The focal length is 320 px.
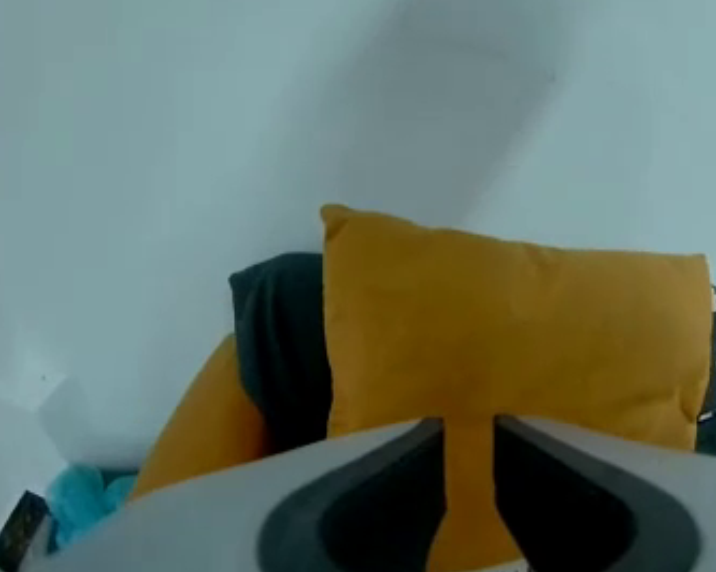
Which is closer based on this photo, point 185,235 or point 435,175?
point 435,175

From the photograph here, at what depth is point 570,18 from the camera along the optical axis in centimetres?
27.6

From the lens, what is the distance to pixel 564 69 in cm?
30.8

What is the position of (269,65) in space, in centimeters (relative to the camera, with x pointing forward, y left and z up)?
(33.9, 11.5, 24.7)

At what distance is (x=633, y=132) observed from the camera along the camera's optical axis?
326 mm

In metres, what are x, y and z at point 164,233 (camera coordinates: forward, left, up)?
(0.425, 0.258, 0.065)

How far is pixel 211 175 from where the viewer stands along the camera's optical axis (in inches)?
15.47

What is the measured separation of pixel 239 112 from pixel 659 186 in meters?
0.615

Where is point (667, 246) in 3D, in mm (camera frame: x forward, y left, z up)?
(389, -524, 63)

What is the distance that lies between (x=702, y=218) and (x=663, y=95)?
0.832 ft

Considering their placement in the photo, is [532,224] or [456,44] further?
[532,224]

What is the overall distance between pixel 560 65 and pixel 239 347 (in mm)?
524

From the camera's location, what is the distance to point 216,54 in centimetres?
33.5

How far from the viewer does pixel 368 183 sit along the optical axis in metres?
0.387

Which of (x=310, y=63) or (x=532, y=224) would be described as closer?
(x=310, y=63)

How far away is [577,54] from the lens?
29.7 centimetres

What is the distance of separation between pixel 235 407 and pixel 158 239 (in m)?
0.243

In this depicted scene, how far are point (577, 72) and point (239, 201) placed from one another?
469mm

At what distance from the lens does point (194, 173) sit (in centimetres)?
39.3

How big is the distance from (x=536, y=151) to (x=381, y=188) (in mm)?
209

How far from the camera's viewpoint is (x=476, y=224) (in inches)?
15.67
